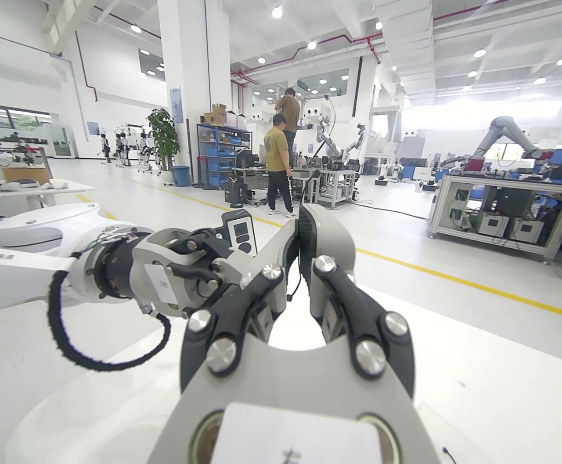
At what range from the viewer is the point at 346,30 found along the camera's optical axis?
5.101m

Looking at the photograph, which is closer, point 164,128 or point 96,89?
point 164,128

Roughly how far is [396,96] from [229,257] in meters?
8.362

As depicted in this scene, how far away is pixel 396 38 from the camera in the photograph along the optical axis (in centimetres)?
429.5

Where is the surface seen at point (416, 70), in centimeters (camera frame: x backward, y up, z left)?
(-538.2, 400.5, -326.6)

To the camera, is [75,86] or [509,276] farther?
[75,86]

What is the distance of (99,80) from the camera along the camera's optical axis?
564.3cm

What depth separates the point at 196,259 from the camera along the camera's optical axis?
6.71 inches

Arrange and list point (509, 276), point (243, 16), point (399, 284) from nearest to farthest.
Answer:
1. point (399, 284)
2. point (509, 276)
3. point (243, 16)

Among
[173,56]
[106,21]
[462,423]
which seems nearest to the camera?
[462,423]

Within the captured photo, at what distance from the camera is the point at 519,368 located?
1.216 ft

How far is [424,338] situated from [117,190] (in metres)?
5.410

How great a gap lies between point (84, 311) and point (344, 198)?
157.76 inches

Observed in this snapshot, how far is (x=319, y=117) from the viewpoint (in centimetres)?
387.4

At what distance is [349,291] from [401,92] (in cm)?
847.7

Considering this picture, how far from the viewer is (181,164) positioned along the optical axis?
4856 millimetres

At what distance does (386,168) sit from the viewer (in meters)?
6.732

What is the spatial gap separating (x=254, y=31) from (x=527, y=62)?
272.76 inches

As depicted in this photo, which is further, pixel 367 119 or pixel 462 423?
pixel 367 119

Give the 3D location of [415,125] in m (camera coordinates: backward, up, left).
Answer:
(-6.678, 3.110, -4.020)

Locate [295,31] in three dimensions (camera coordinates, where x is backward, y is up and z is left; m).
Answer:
(-4.971, 4.701, 0.055)

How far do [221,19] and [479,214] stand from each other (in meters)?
5.913

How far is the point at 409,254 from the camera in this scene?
2.311 metres
